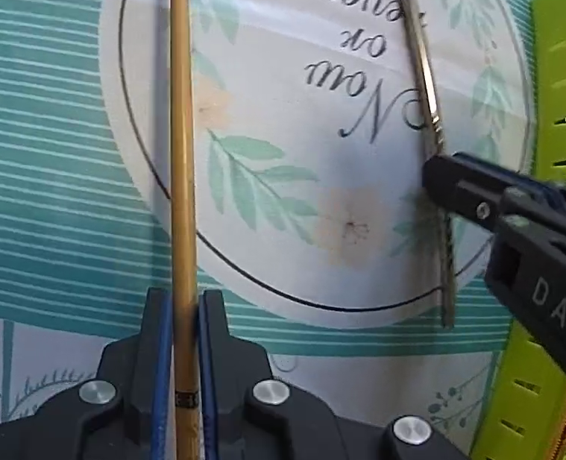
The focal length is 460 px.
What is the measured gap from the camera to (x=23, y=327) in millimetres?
127

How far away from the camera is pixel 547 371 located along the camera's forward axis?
6.91 inches

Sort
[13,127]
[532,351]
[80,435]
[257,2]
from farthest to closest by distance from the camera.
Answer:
1. [532,351]
2. [257,2]
3. [13,127]
4. [80,435]

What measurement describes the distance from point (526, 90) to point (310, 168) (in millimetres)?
137

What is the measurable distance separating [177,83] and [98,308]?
0.247 feet

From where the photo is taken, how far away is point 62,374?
0.435ft

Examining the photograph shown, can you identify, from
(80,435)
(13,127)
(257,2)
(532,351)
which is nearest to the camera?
(80,435)

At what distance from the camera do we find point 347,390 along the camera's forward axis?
172mm

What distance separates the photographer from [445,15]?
185 mm

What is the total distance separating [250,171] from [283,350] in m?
0.064

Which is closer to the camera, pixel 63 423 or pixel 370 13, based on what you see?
pixel 63 423

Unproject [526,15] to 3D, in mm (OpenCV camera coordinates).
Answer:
(143, -111, 210)

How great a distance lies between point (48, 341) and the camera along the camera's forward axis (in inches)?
5.14

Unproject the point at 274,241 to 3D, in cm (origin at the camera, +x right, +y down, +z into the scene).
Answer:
(-0.3, 0.4, 15.7)

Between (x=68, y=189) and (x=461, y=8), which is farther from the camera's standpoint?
(x=461, y=8)

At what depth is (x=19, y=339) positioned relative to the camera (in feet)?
0.417

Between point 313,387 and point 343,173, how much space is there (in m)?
0.080

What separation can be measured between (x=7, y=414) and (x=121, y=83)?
0.390 ft

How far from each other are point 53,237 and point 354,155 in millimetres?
109

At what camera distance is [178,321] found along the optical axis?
0.122 metres

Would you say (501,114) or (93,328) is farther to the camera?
(501,114)

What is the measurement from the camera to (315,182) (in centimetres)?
16.2

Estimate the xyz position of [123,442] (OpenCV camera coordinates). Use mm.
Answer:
(-26, 38, 71)
